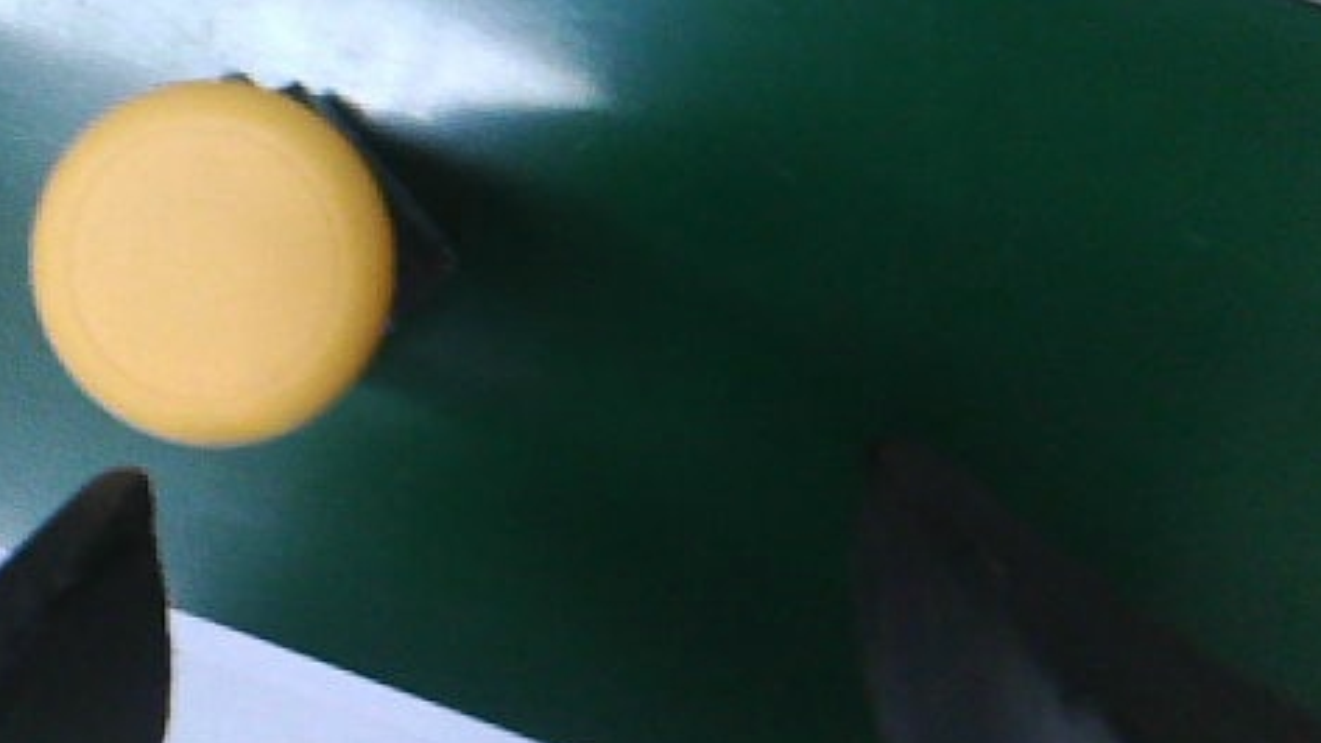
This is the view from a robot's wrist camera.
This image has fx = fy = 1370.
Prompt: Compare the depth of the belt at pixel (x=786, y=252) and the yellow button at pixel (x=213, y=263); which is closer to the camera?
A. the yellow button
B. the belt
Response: A. the yellow button

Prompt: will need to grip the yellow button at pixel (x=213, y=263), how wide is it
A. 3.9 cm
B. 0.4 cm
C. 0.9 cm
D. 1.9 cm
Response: A. 3.9 cm

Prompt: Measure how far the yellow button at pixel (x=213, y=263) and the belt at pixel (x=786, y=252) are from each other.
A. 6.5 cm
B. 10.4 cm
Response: B. 10.4 cm

